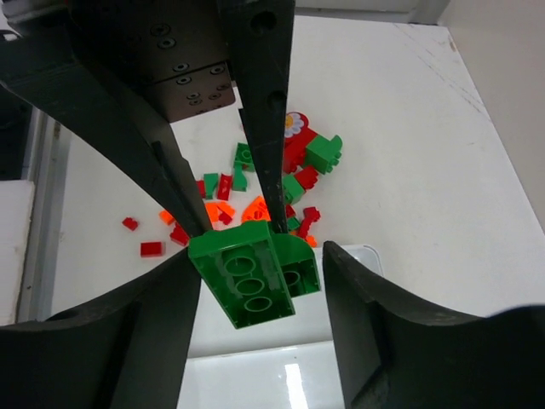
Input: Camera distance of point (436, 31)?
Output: 27 in
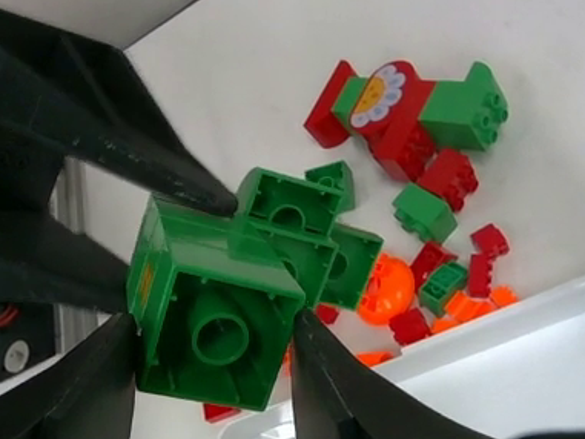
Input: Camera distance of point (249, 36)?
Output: 23 in
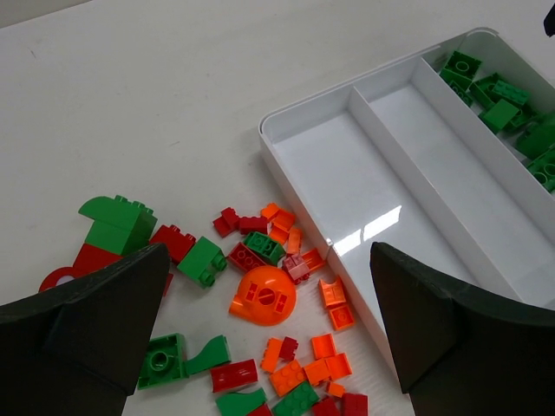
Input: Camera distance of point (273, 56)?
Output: 16 in
